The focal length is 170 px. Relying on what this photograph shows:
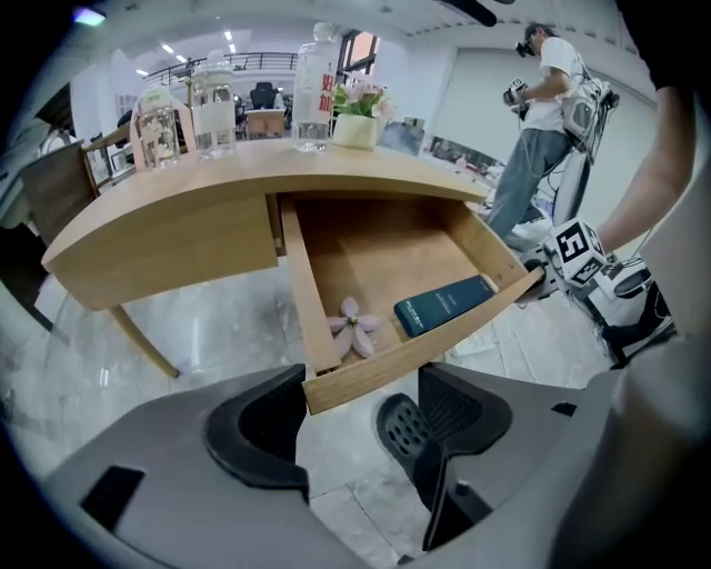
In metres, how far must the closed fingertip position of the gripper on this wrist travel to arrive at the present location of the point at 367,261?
0.144

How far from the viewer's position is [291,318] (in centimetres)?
51.5

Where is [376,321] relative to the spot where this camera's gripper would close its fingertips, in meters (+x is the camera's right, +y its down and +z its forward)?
(0.009, -0.013, 0.059)

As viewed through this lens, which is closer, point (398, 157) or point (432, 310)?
point (432, 310)

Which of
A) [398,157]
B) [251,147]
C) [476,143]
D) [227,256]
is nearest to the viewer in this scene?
[227,256]

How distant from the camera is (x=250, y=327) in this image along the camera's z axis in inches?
18.35

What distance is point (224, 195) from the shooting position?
11.0 centimetres

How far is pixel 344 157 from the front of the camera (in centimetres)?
22.2

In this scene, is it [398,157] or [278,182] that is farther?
[398,157]

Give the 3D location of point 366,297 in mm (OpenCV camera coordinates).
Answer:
(7, 18, 196)

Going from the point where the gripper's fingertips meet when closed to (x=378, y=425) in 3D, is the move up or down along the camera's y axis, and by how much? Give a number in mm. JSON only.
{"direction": "down", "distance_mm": 295}

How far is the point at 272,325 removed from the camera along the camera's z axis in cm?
48.7

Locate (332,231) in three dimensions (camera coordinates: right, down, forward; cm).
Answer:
(-4.0, -7.6, 24.5)

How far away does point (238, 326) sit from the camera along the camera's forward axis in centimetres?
45.8

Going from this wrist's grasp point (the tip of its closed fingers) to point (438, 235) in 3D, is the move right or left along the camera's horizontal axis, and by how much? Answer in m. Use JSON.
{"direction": "right", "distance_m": 0.150}

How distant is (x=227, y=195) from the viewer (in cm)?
11.1

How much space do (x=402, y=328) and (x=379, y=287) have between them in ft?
0.190

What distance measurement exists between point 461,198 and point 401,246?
12.3 cm

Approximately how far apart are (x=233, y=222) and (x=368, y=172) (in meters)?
0.151

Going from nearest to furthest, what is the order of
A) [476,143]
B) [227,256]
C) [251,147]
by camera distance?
[227,256]
[251,147]
[476,143]

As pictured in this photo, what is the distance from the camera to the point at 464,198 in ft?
0.736

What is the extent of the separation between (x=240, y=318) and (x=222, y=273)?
0.369 m

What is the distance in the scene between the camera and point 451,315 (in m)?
0.178

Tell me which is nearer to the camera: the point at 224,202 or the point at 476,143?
the point at 224,202

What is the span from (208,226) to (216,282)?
57.7 cm

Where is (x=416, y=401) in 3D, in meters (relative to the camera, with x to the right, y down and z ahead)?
(0.159, 0.339, 0.403)

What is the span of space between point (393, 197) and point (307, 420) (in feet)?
1.848
